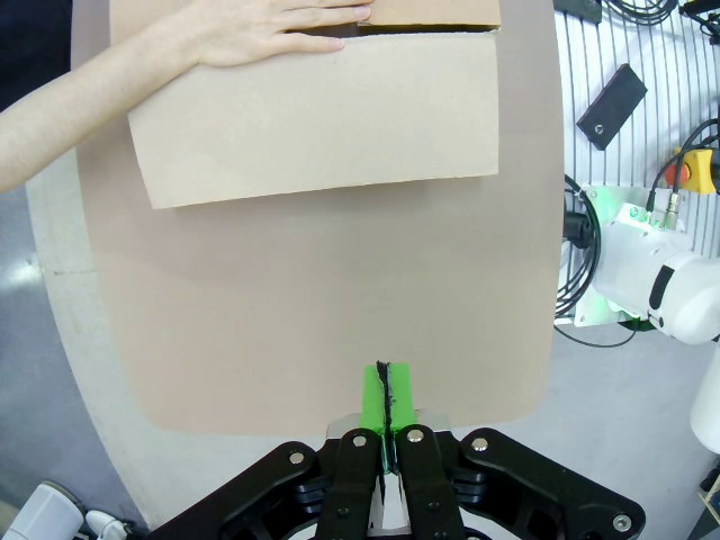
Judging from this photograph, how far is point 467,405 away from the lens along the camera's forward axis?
1.713 ft

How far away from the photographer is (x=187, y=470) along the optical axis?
1710 millimetres

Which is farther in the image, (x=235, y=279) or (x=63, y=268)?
(x=63, y=268)

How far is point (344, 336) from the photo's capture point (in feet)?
1.612

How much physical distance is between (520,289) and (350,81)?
0.315 m

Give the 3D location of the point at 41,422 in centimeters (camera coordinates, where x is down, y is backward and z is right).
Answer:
(84.4, -170.5, -179.9)

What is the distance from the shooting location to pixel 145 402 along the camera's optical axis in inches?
21.06

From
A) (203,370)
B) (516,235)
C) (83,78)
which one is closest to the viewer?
(83,78)

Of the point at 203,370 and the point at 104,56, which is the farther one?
the point at 203,370

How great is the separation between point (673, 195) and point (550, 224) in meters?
0.280

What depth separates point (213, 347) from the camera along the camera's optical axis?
0.501 meters

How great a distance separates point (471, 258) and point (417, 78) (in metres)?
0.226

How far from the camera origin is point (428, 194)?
17.14 inches

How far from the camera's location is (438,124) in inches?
12.42

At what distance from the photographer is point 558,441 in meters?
1.563

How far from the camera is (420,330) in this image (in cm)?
48.7

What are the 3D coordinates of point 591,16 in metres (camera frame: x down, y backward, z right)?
(-0.399, -0.464, 0.362)

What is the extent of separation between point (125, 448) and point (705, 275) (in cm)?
225.9

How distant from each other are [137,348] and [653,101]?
894mm

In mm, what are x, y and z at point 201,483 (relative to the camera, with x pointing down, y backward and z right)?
(1035, -1734, -768)

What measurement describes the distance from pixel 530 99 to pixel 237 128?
1.026ft

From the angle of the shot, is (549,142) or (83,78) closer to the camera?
(83,78)

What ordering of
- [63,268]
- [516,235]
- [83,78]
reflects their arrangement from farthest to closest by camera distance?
[63,268], [516,235], [83,78]
